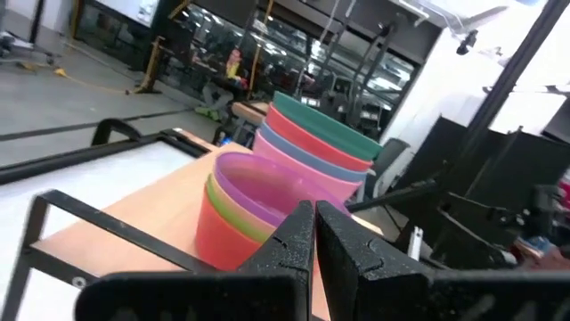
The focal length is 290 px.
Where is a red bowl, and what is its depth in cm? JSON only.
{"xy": [281, 125], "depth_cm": 32.4}
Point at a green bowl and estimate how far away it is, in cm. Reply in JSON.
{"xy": [333, 132], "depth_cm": 31.4}
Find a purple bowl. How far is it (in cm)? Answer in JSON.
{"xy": [265, 187], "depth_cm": 27.8}
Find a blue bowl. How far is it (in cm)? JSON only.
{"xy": [296, 152], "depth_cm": 31.5}
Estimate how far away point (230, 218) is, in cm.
18.6
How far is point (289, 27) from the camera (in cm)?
474.4
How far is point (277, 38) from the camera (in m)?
4.75
